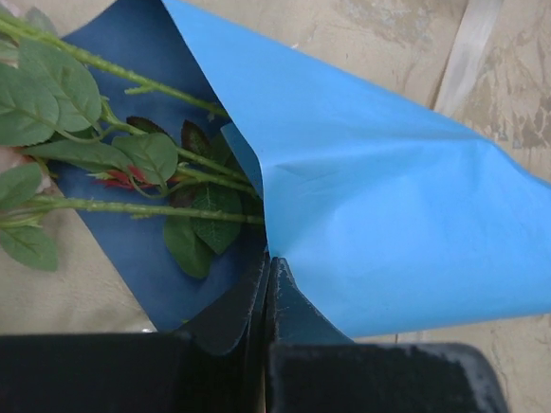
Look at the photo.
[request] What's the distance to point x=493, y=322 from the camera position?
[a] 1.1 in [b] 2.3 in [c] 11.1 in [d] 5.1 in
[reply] [c] 11.1 in
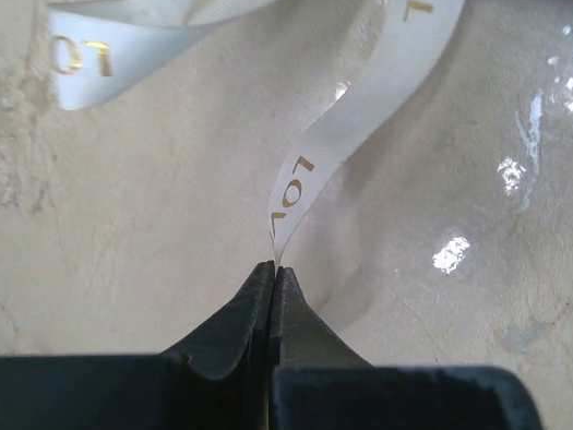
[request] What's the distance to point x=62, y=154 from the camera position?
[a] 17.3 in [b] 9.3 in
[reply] [b] 9.3 in
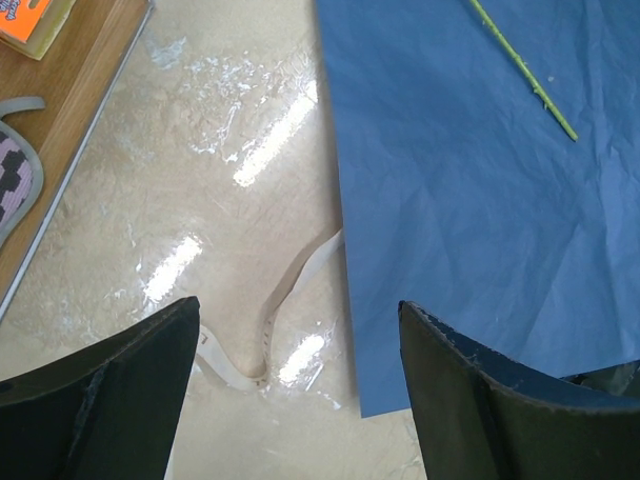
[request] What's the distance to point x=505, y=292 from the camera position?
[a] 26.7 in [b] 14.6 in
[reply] [b] 14.6 in
